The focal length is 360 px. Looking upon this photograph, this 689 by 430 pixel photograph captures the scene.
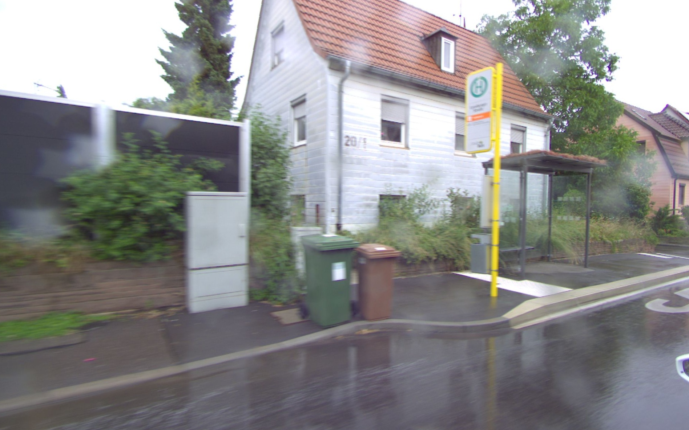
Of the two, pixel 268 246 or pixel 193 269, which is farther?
pixel 268 246

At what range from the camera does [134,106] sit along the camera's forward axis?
4809 mm

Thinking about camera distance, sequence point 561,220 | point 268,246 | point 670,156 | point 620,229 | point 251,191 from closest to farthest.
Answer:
point 268,246, point 251,191, point 561,220, point 620,229, point 670,156

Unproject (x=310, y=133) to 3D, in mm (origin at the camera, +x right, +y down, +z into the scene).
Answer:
(-834, -1958, 8943)

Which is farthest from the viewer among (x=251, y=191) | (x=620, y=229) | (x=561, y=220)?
(x=620, y=229)

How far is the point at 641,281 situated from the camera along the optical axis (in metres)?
7.85

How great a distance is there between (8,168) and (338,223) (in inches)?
233

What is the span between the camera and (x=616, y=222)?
1498 centimetres

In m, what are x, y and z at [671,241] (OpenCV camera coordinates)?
(18.26, 1.44, 19.88)

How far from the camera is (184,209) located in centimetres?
485

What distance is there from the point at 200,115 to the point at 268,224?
186 centimetres

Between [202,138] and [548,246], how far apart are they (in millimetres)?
9439

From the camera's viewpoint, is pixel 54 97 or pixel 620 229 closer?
pixel 54 97

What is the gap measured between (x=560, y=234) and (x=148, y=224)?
36.0ft

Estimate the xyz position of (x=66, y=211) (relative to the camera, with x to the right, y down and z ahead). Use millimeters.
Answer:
(-3374, -47, 4363)

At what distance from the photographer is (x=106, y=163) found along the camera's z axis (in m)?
4.65

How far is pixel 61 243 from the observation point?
439 centimetres

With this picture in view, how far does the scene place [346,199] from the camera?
8.88m

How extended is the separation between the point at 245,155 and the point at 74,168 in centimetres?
218

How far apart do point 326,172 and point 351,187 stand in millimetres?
803

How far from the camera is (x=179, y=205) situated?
16.0 ft

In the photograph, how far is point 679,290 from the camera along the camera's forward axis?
23.6 feet

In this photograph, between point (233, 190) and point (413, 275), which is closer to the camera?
point (233, 190)
